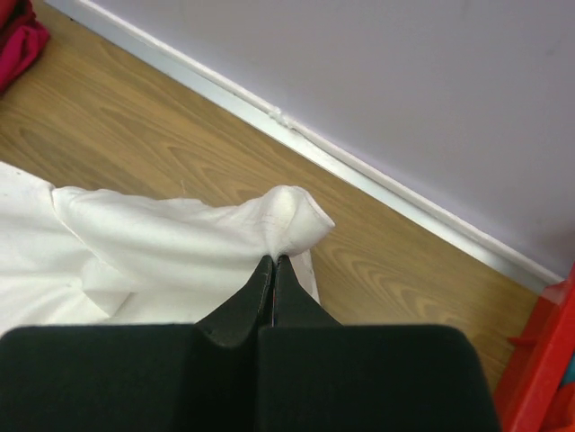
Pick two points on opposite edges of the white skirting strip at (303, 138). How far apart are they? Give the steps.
Real size ≈ 2.7 cm
Edges: (296, 152), (309, 130)
Size in the image = sqrt((309 - 296)^2 + (152 - 130)^2) = 26 px
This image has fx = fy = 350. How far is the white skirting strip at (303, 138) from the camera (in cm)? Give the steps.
Depth = focal length * real size / size in the image = 350 * 2.7 / 26 = 36.3 cm
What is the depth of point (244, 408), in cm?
6.2
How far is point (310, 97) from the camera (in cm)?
31.9
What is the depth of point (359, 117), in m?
0.298
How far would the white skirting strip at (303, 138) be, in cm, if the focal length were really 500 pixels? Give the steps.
Depth = focal length * real size / size in the image = 500 * 2.7 / 26 = 51.9 cm
